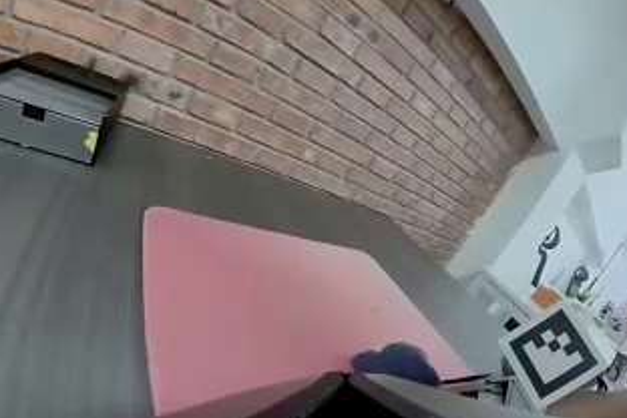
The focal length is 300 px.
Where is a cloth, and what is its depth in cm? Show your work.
Pixel: (394, 364)
Opposite edges: (358, 353), (433, 366)
Apparent span = √((433 − 358)² + (366 − 353)²) = 76 px
Physical span ≈ 8.4 cm
Depth = focal length × physical span ÷ apparent span = 300 × 8.4 ÷ 76 = 33.2 cm
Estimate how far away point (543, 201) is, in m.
1.322
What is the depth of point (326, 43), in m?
0.658
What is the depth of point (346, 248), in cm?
62.5
